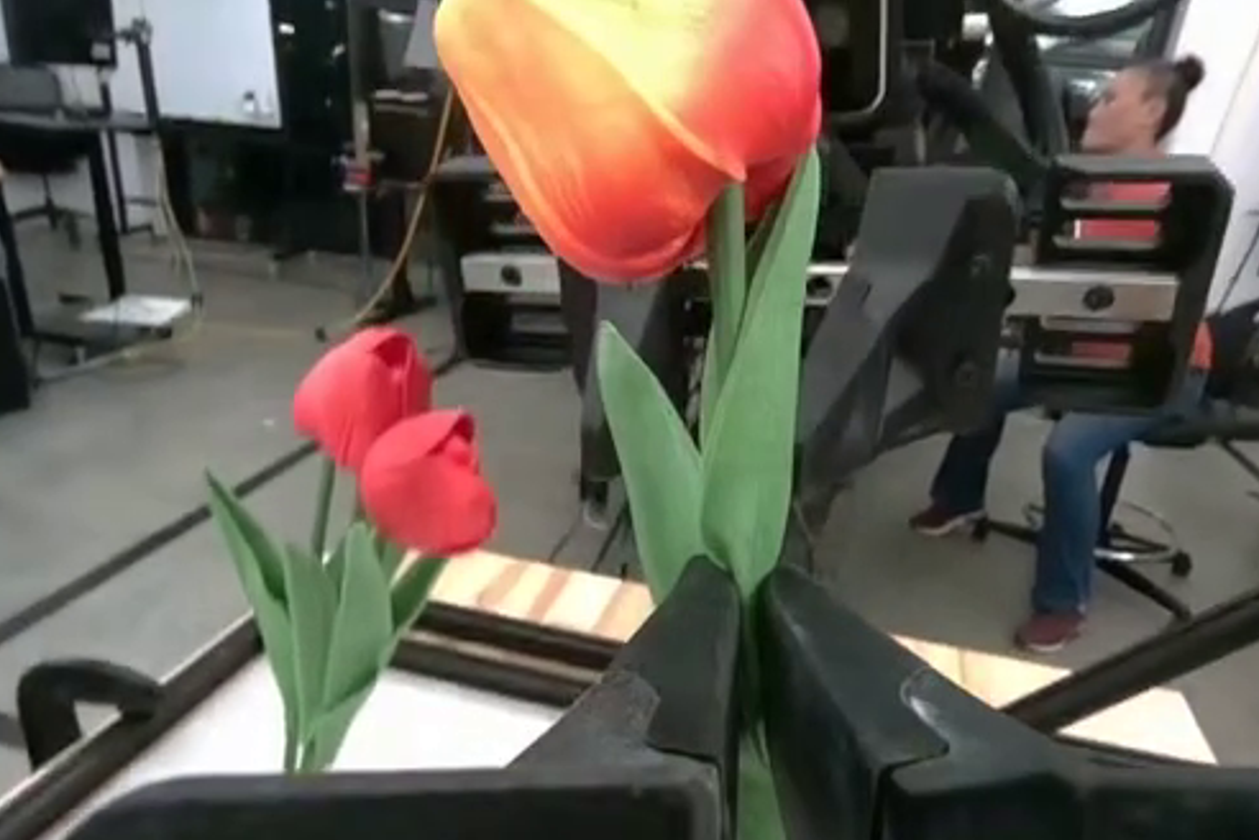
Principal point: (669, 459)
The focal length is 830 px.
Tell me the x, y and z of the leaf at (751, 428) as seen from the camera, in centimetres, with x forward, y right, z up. (10.0, 1.0, 0.4)
